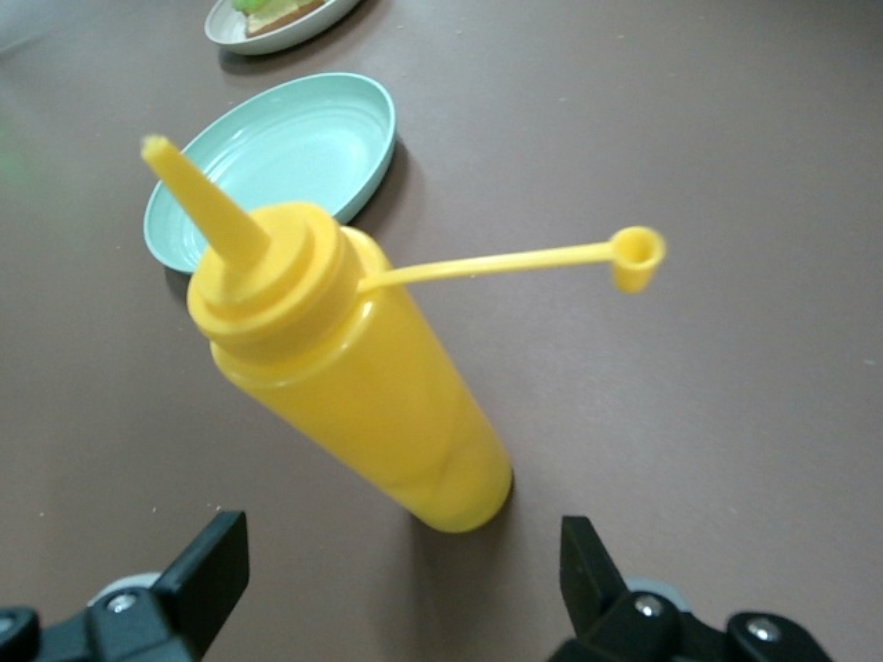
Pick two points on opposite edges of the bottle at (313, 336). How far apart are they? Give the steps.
True size ≈ 4.4 cm
Opposite edges: (264, 404), (378, 247)
Size in the image = √((378 - 264)² + (404 - 247)²) = 194 px
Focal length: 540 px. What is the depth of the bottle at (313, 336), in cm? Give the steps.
Distance = focal length · true size / size in the image = 540 · 4.4 / 194 = 12.2 cm
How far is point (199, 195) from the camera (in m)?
0.098
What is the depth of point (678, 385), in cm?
22.4
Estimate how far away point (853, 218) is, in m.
0.240
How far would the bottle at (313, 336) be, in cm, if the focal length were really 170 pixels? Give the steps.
Distance = focal length · true size / size in the image = 170 · 4.4 / 194 = 3.9 cm
